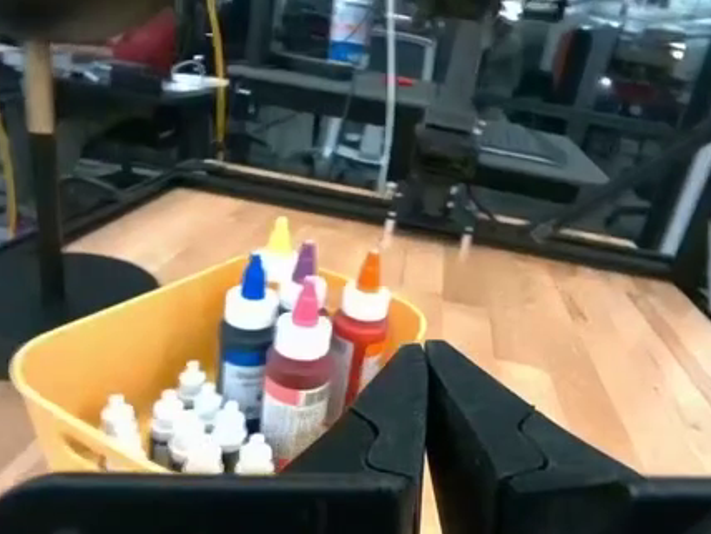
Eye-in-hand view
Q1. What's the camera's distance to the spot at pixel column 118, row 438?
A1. approximately 25.7 centimetres

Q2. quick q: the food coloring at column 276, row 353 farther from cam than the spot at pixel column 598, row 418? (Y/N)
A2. N

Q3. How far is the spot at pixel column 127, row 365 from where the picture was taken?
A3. approximately 31.4 centimetres

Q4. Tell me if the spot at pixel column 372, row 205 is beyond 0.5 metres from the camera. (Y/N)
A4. Y

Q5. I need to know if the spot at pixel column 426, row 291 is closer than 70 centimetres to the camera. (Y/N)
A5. Y

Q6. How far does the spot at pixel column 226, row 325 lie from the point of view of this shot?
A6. approximately 29.1 centimetres

